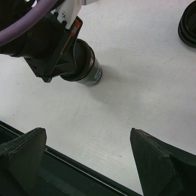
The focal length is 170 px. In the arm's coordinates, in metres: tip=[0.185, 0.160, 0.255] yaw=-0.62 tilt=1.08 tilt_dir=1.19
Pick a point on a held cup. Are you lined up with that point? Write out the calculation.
Held cup: at (88, 68)
Spot straight below the gripper: (132, 126)
Error right in the image ≈ -0.066 m
Error up in the image ≈ 0.113 m
Image right, in the arm's axes = (cos(yaw), sin(yaw)) = (cos(-0.62), sin(-0.62)) = (0.814, -0.581)
Image up, in the arm's axes = (-sin(yaw), cos(yaw)) = (0.581, 0.814)
Move = error right × image right + error up × image up = -0.066 × (0.814, -0.581) + 0.113 × (0.581, 0.814) = (0.012, 0.130) m
New position = tip + move = (0.185, 0.160) + (0.012, 0.130) = (0.197, 0.290) m
Distance to move = √(0.012² + 0.130²) = 0.131 m
Lined up (within 0.02 m)? 0.131 ≥ 0.02, so no
